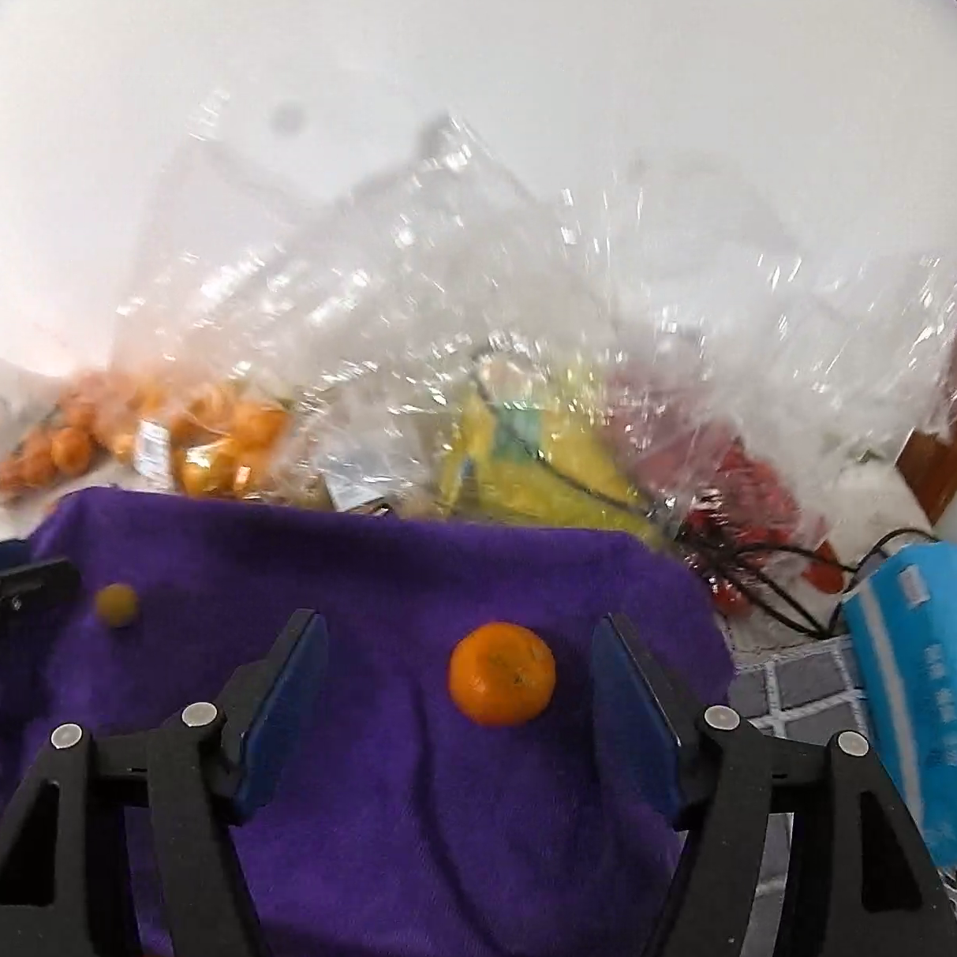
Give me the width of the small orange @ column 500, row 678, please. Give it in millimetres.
42 mm

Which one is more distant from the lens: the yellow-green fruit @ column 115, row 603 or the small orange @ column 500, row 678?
The yellow-green fruit

